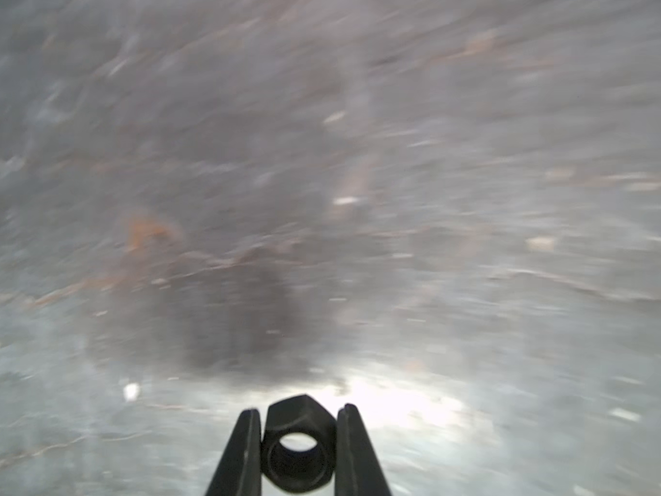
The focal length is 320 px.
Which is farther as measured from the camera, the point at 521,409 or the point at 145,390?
the point at 521,409

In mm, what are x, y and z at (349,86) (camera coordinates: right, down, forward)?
(6, -54, 117)

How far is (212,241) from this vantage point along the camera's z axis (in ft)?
0.383

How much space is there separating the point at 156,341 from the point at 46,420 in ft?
0.176

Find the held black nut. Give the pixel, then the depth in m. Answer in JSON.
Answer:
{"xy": [299, 483], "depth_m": 0.088}

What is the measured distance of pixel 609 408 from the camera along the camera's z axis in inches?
5.70

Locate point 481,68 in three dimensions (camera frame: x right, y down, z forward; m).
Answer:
(0.053, -0.060, 0.122)

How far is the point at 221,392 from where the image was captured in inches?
4.86

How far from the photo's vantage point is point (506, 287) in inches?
5.24

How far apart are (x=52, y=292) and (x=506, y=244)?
17.3 cm

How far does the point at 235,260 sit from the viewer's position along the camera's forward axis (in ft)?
0.389

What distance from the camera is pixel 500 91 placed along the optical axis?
12.4 centimetres

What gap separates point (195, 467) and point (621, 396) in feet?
0.569

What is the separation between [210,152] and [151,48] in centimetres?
3.9

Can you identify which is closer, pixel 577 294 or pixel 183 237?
pixel 183 237

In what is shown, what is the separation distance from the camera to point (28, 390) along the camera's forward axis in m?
0.114

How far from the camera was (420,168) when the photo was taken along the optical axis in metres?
0.124
